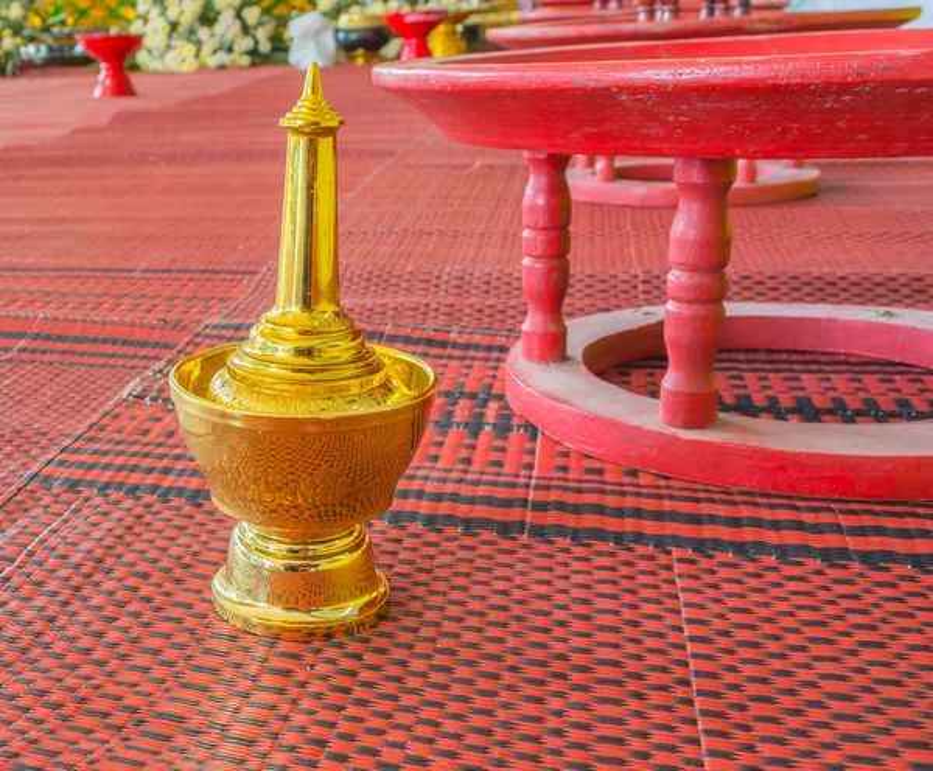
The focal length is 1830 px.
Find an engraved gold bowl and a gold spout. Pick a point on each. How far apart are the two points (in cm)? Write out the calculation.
Engraved gold bowl: at (300, 498), depth: about 66.9 cm
Gold spout: at (308, 291), depth: about 67.9 cm
Difference in the image plane: about 7.6 cm
Depth difference = 67.9 - 66.9 = 1.0 cm
Distance = sqrt(difference in the image plane^2 + depth difference^2) = sqrt(7.6^2 + 1.0^2) = 7.7 cm
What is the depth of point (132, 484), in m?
0.772
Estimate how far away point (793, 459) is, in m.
0.751
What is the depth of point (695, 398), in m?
0.765
